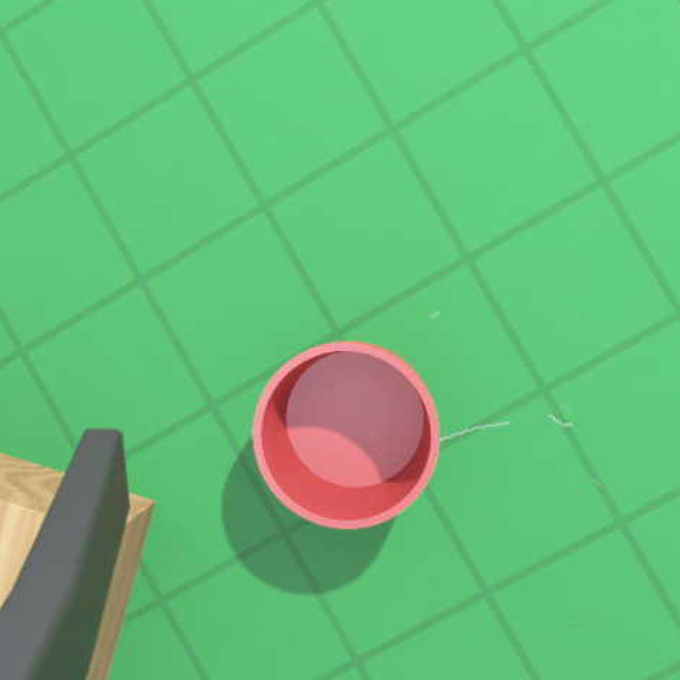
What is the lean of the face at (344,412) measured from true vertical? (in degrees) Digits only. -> 90
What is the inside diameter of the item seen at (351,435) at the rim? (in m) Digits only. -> 0.045
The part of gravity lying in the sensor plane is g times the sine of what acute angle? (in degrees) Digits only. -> 5
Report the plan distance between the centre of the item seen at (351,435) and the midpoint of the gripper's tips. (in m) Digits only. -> 0.031
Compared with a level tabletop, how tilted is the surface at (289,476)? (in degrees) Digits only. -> 88
